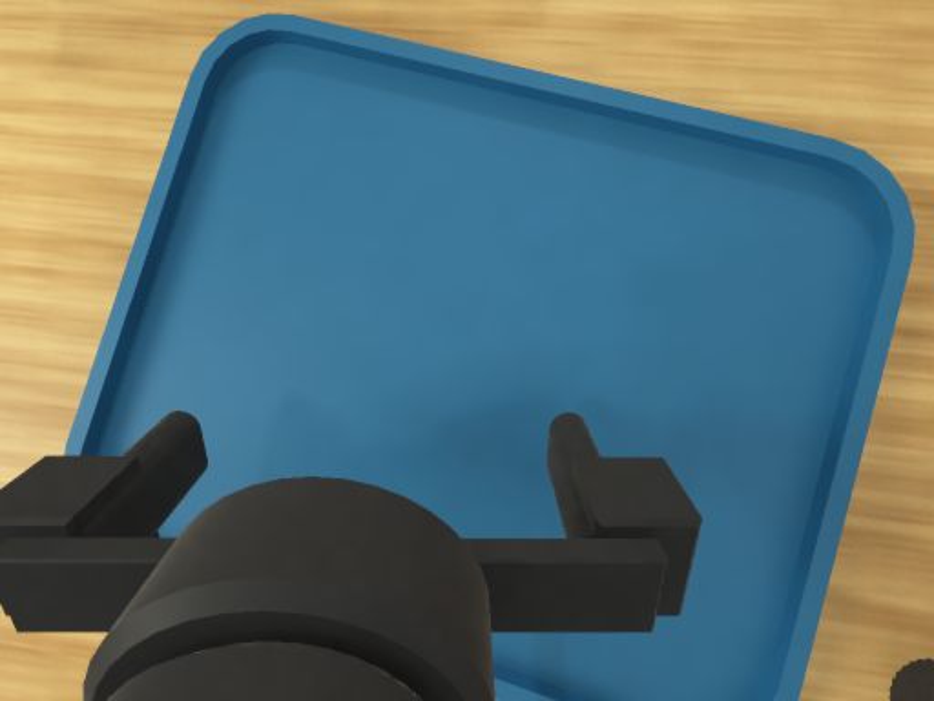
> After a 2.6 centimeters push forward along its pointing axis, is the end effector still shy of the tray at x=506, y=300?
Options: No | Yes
Yes
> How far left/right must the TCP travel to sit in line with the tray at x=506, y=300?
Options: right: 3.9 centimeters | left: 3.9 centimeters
right: 3.9 centimeters
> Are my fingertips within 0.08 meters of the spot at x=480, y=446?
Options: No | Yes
Yes
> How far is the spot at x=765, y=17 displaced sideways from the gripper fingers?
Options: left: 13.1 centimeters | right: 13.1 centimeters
right: 13.1 centimeters
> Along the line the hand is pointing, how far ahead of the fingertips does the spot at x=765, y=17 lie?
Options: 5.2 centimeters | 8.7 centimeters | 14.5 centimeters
8.7 centimeters
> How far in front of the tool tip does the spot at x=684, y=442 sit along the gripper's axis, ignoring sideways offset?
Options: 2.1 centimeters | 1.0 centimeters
2.1 centimeters
